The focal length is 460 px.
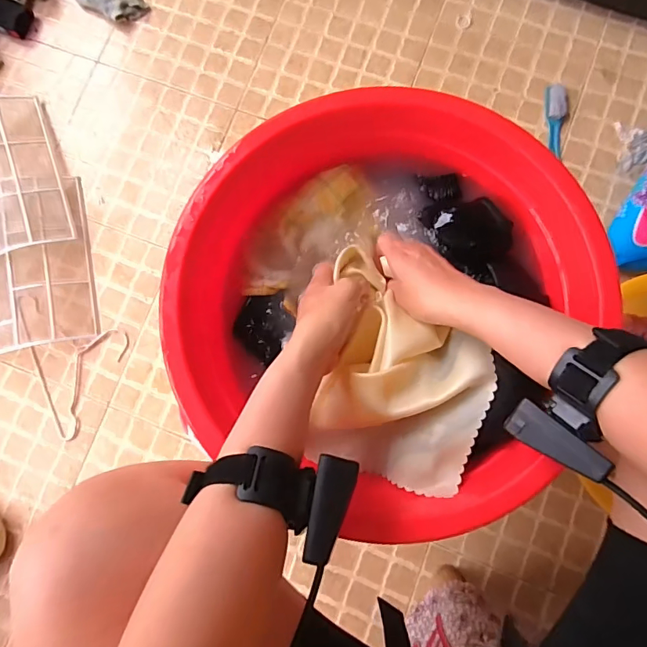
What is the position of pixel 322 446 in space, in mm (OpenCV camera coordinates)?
(-1, 120, 456)

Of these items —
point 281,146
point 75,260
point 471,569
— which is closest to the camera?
point 281,146

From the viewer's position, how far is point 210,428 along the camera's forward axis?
0.401 metres

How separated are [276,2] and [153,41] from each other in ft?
0.847

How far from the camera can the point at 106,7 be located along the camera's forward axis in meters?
0.865

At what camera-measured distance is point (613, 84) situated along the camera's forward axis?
2.654 feet

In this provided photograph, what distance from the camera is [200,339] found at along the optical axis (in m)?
0.433

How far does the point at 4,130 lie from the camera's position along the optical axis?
33.36 inches

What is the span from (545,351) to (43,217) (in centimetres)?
87.2

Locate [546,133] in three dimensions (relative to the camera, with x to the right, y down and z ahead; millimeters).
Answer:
(408, -349, 814)

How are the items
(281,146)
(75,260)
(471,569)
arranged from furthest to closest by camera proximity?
(75,260) > (471,569) > (281,146)

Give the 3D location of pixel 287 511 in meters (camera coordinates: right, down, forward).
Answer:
(-0.025, 0.127, 0.315)

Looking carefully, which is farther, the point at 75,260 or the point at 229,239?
the point at 75,260

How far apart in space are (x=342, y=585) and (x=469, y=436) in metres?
0.518

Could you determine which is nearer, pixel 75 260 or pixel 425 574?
pixel 425 574

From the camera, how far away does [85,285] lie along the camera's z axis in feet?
2.799

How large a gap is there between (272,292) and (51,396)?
23.52 inches

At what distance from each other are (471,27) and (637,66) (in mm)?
310

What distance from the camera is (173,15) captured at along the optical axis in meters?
0.892

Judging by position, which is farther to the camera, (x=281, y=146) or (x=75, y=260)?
(x=75, y=260)

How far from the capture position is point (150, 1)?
35.10 inches

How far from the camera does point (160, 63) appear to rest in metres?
0.889

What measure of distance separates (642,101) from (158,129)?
908mm
